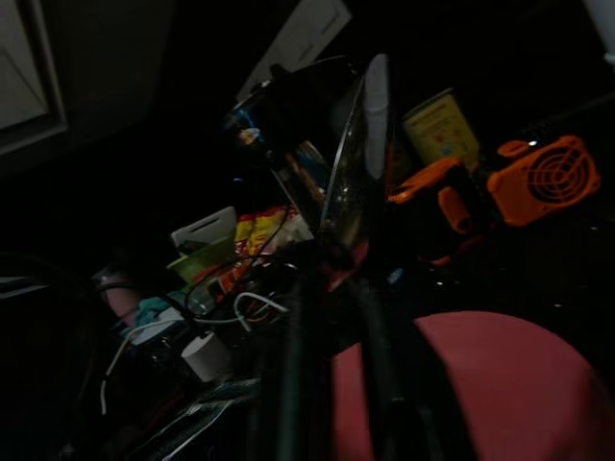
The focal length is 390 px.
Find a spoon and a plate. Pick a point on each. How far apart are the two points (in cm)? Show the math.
Spoon: pixel (370, 125), depth: about 11.3 cm
Plate: pixel (499, 384), depth: about 19.6 cm
Offset in the image plane: about 13.8 cm
Depth offset = 19.6 - 11.3 = 8.3 cm
Total distance = sqrt(offset in the image plane^2 + depth offset^2) = sqrt(13.8^2 + 8.3^2) = 16.1 cm
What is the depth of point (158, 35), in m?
0.878
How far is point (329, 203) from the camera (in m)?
0.116
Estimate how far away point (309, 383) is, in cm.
6.9
